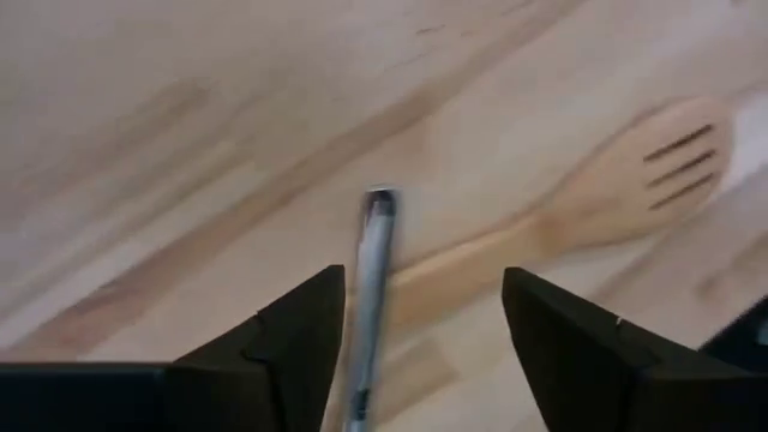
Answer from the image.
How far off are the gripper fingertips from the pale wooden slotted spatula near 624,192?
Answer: 5.9 in
